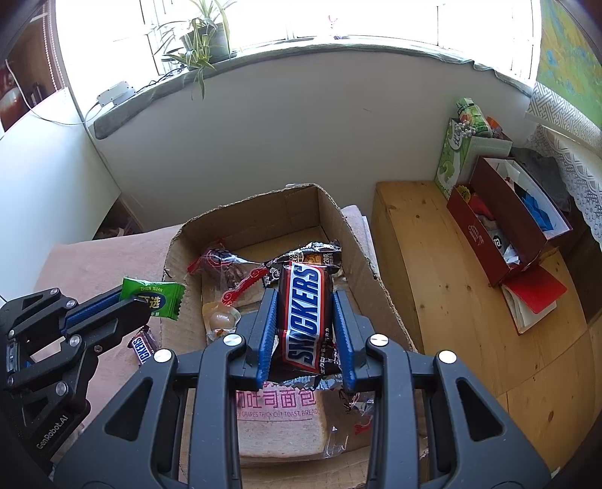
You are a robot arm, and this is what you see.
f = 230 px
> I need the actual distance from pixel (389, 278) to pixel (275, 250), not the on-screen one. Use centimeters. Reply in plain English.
About 45.5 cm apart.
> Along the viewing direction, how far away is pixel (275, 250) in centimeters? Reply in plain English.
Roughly 26.6 cm.
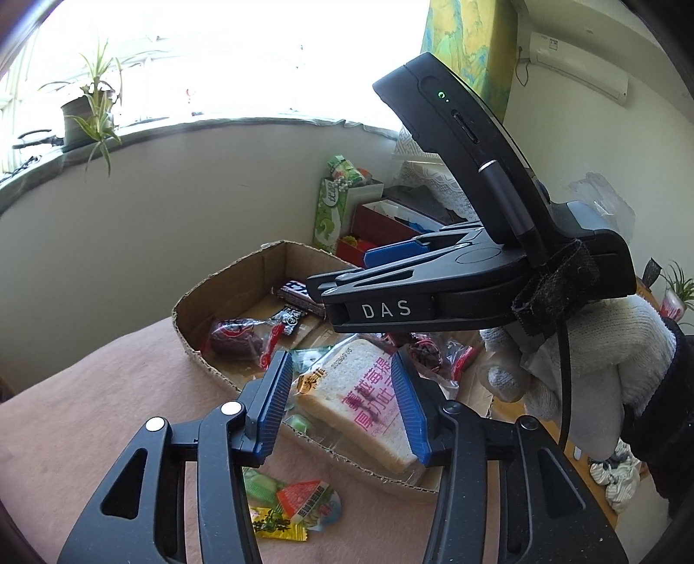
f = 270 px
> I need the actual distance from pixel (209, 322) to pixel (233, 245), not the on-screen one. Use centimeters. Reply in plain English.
About 52.1 cm apart.
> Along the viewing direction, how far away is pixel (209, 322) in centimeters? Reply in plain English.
Roughly 24.4 cm.
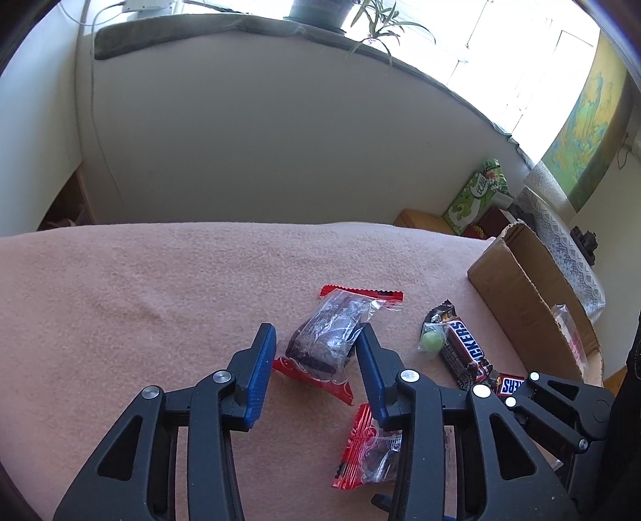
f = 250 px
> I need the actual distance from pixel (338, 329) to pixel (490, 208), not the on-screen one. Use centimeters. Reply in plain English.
About 88.6 cm apart.
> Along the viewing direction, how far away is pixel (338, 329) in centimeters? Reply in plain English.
Roughly 11.6 cm.
